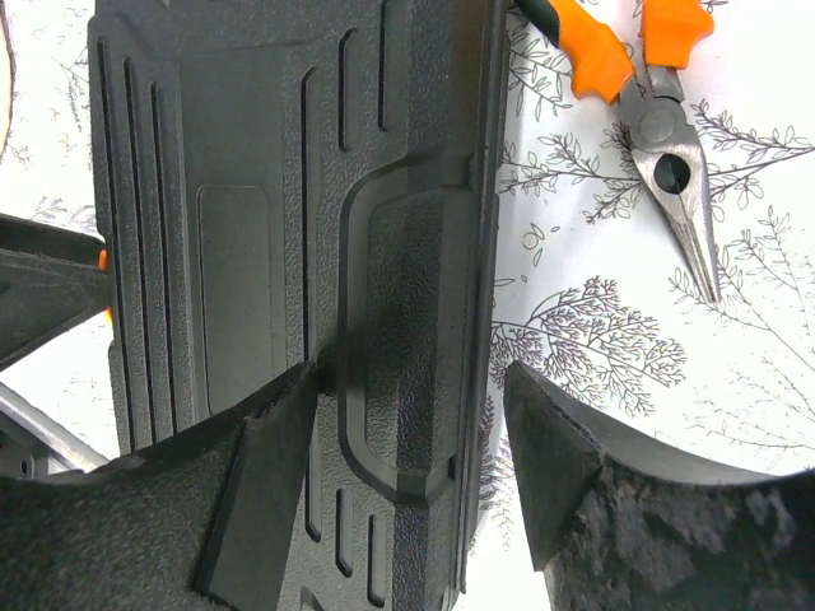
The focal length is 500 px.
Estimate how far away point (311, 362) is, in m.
0.144
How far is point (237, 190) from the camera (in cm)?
14.9
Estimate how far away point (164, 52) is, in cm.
15.3
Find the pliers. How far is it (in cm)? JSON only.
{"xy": [666, 152], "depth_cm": 15.1}
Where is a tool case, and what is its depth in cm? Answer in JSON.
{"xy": [296, 153], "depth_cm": 13.8}
